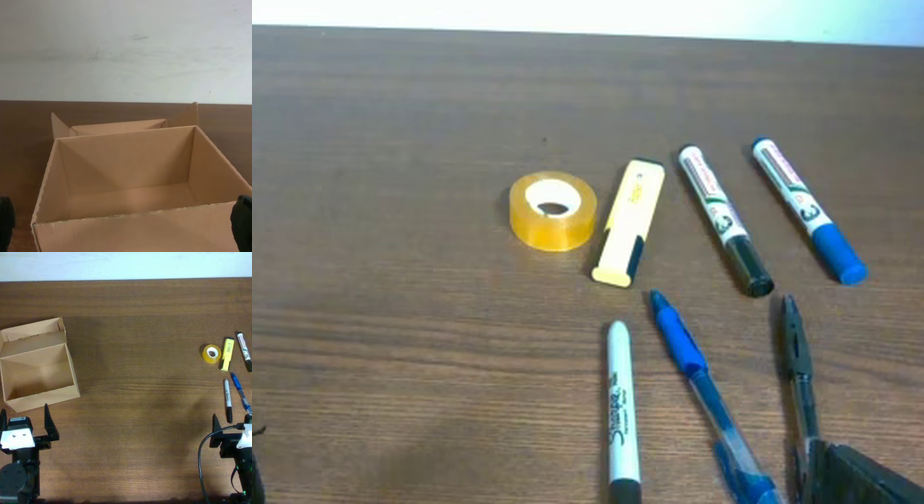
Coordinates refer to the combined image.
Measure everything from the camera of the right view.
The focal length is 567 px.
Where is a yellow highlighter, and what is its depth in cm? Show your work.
Location: (626, 220)
Edges: (609, 216), (648, 229)
Span in the image = √((648 - 609)² + (229 - 216)²) = 41 px
True span ≈ 2.5 cm
Distance from the camera = focal length × true span / span in the image = 567 × 2.5 / 41 = 34.6 cm
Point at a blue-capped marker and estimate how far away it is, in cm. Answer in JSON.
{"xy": [804, 210], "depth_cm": 35.4}
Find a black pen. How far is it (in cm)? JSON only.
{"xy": [793, 365], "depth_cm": 27.4}
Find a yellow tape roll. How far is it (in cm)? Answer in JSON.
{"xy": [552, 214], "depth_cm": 35.9}
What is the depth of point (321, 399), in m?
0.26
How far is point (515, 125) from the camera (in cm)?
44.3
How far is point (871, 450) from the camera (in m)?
0.25
